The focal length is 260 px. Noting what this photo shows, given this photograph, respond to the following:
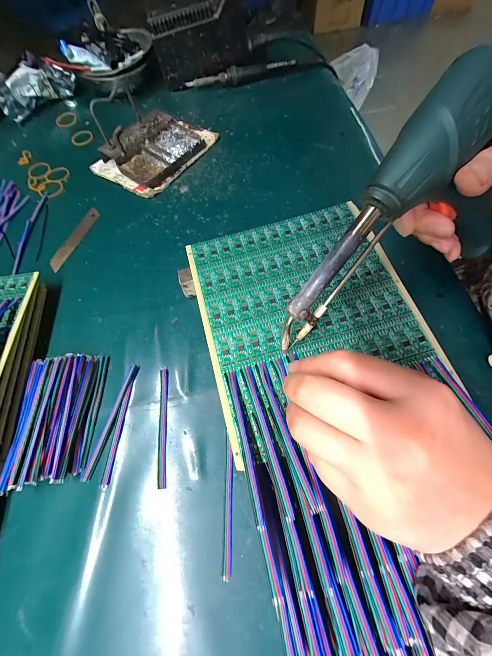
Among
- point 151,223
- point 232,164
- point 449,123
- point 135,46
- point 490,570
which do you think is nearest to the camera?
point 490,570

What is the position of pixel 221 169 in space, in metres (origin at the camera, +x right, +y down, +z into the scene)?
(-0.034, -0.216, 0.358)

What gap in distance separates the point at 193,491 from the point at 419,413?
170 millimetres

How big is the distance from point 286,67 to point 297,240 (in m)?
0.402

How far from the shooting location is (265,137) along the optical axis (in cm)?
38.4

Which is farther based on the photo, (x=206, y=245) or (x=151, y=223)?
(x=151, y=223)

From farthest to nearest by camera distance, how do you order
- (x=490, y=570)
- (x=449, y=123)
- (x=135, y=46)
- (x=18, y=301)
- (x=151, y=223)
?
(x=135, y=46) > (x=151, y=223) > (x=18, y=301) > (x=449, y=123) > (x=490, y=570)

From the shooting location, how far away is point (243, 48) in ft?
1.386

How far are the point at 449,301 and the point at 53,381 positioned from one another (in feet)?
1.191

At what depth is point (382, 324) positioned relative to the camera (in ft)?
0.669

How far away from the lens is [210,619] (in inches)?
6.67

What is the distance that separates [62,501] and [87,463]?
0.031m

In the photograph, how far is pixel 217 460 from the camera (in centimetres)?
20.8

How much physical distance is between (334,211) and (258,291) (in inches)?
4.41

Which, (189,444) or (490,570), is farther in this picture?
(189,444)

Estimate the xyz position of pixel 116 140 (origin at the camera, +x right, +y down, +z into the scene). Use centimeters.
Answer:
(-17.5, -25.3, 35.5)

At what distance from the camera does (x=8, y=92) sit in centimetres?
40.7

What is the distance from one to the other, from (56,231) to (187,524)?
360 mm

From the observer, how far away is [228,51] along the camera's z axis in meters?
0.421

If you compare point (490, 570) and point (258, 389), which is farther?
point (258, 389)

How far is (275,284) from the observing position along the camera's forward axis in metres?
0.225

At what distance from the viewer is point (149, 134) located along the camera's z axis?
370mm

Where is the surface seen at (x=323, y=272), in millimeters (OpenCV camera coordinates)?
(51, -36, 171)
